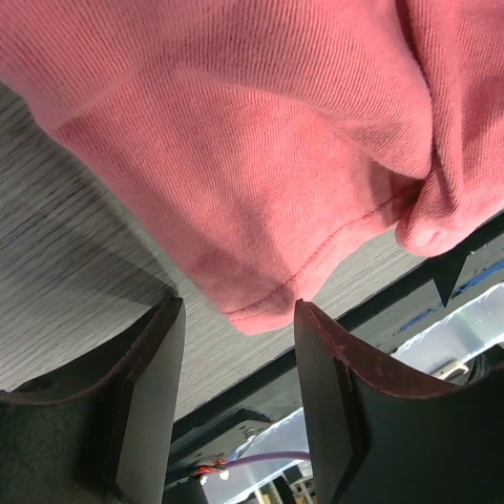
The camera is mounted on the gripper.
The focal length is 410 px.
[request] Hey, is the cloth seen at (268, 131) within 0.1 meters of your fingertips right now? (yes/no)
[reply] yes
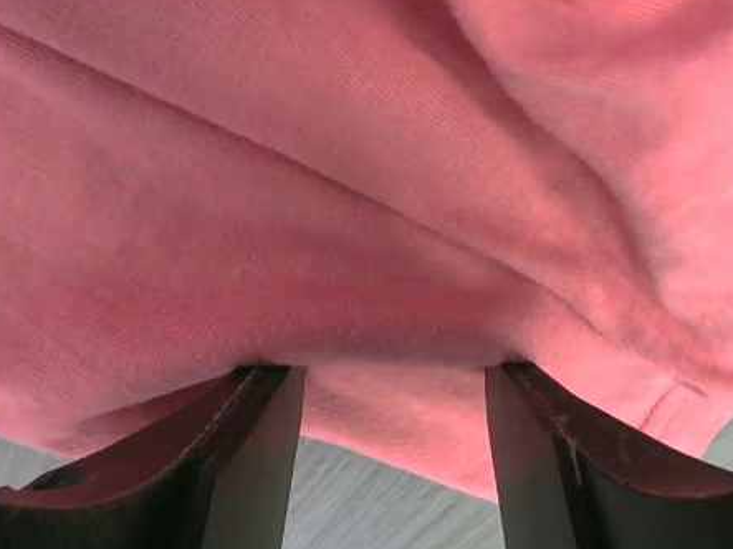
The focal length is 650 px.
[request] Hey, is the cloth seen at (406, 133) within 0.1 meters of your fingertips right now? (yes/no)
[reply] yes
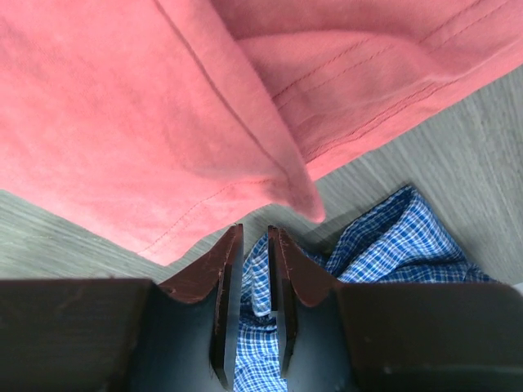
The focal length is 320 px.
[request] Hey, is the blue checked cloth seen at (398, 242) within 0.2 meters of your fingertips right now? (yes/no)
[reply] yes
